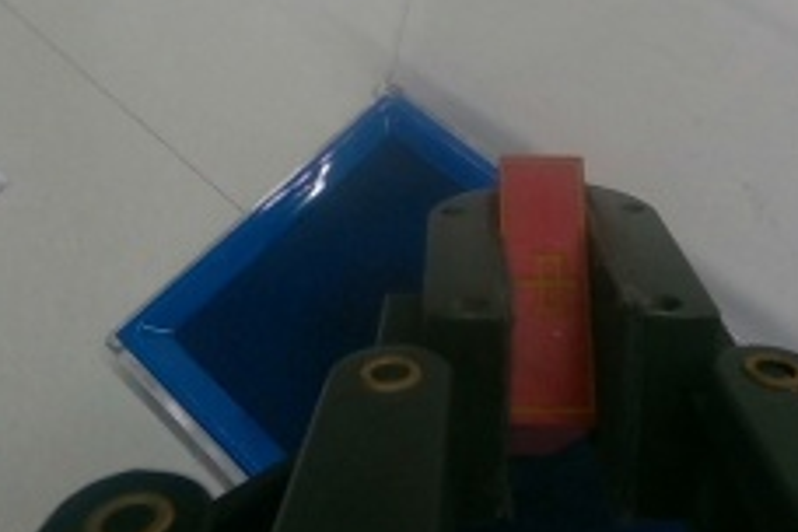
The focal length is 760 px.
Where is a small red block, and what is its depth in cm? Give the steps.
Pixel: (544, 299)
Edges: (541, 158), (554, 448)
Size in the image = √((554 - 541)² + (448 - 158)²) = 290 px
Physical size ≈ 3.9 cm
Distance = focal length × physical size / size in the image = 760 × 3.9 / 290 = 10.2 cm
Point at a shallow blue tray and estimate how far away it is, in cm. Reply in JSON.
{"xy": [306, 292], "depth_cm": 16.0}
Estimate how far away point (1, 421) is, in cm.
16.4
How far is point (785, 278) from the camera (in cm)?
17.6
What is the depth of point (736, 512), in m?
0.066
